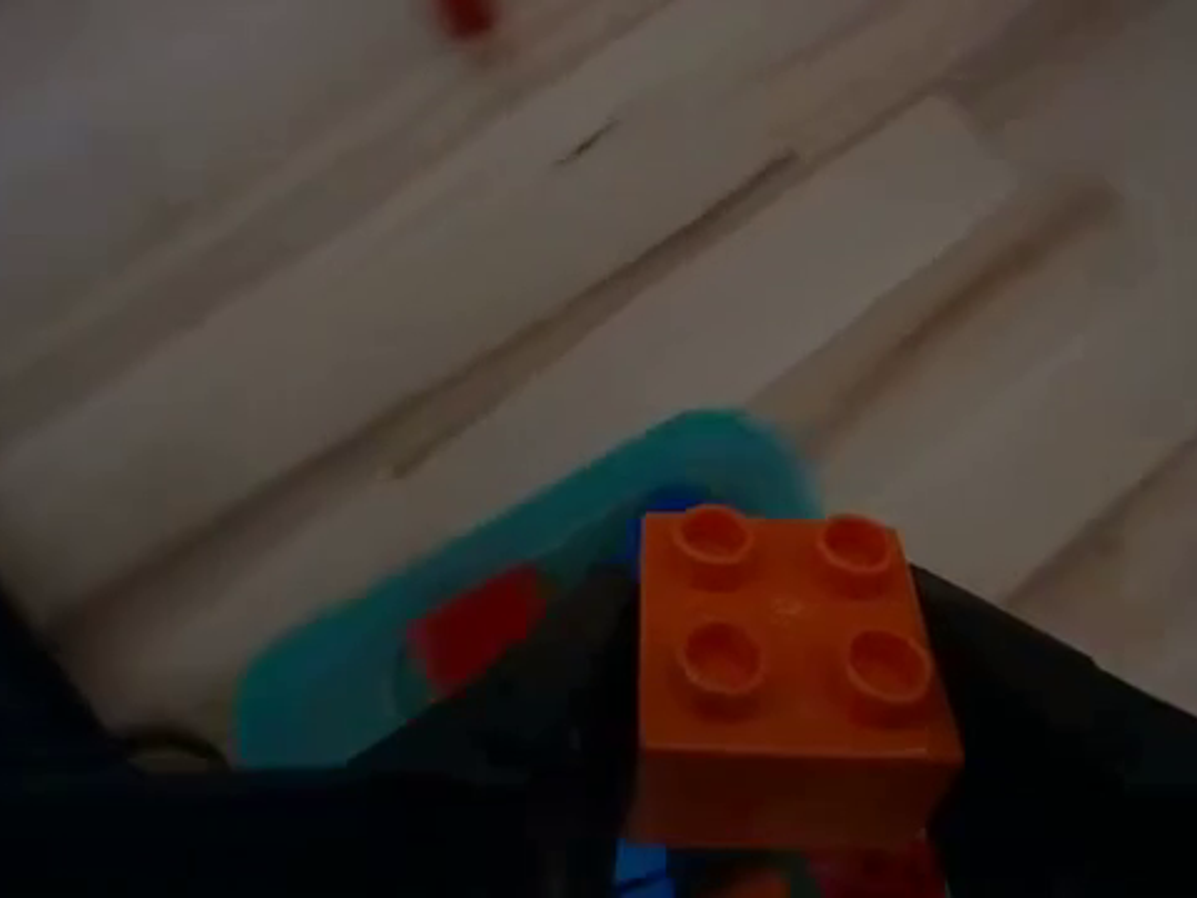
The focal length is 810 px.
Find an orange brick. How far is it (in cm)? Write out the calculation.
Position in the image: (791, 659)
Edges: (792, 848), (807, 519)
Apparent size = sqrt((807 - 792)^2 + (848 - 519)^2) = 329 px
Physical size: about 3.5 cm
Distance from the camera = focal length * physical size / apparent size = 810 * 3.5 / 329 = 8.6 cm
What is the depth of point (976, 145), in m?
0.25
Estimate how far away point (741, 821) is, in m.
0.08
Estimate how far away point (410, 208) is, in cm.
23.8
